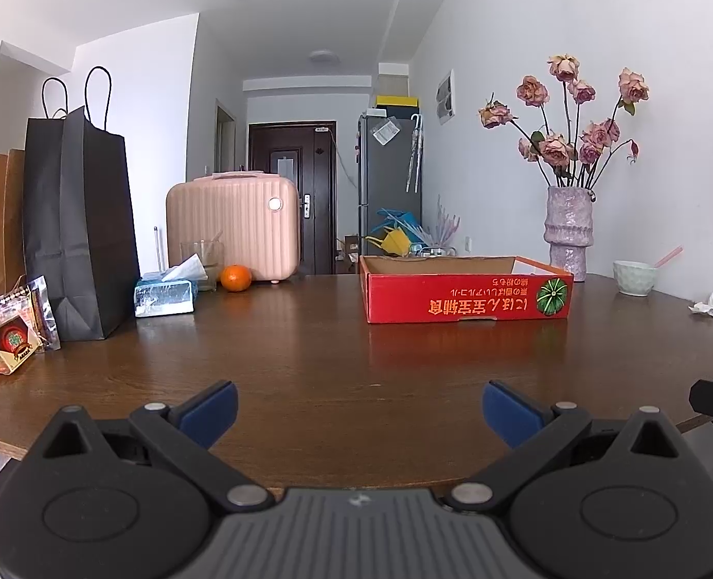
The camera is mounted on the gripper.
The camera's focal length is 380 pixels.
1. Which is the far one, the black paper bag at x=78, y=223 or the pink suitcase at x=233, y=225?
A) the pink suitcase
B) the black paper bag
A) the pink suitcase
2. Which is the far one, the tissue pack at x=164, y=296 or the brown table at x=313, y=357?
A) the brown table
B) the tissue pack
B) the tissue pack
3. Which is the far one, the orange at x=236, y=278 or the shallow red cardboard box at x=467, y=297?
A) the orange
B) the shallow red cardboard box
A) the orange
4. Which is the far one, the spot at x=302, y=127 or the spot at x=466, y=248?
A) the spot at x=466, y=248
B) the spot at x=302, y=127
B) the spot at x=302, y=127
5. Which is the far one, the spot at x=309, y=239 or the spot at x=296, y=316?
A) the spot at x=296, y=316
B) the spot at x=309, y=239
B) the spot at x=309, y=239
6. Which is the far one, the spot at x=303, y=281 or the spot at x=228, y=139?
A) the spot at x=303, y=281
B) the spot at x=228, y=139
B) the spot at x=228, y=139
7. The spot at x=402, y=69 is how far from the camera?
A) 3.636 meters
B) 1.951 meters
A) 3.636 meters
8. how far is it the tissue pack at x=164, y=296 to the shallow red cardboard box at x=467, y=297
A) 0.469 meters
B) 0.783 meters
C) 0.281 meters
A) 0.469 meters
